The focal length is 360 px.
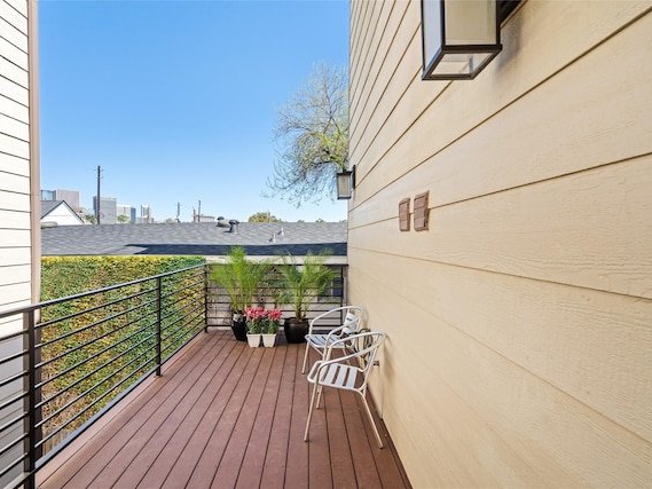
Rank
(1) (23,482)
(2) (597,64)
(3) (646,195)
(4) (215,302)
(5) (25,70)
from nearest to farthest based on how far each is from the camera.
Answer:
(3) (646,195), (2) (597,64), (1) (23,482), (5) (25,70), (4) (215,302)

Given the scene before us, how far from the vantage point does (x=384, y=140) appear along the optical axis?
252cm

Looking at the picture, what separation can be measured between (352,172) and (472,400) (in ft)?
11.2

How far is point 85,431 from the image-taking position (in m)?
2.23

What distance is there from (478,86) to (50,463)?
2.67m

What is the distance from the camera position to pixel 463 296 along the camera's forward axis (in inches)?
48.8

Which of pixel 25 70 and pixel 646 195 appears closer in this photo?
pixel 646 195

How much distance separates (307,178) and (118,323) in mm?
5108

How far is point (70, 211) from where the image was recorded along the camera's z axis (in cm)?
1581

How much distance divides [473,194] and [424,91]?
71 centimetres

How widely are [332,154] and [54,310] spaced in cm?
670

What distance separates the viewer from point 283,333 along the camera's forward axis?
5.00 meters

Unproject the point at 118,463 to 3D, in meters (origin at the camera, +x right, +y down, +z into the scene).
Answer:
(-1.15, 1.21, 1.97)

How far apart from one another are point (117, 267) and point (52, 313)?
70.3 inches

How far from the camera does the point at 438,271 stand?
148cm

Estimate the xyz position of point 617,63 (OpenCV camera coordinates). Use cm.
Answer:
(48, -30, 62)

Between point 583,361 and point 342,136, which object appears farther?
point 342,136

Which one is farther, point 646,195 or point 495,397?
point 495,397

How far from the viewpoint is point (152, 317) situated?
20.6 feet

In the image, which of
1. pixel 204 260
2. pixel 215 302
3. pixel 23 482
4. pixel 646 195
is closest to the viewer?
pixel 646 195

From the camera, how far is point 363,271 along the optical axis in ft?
11.4

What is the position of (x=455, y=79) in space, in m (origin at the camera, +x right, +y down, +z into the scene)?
(0.39, -0.50, 1.11)

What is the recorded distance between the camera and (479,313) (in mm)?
1125
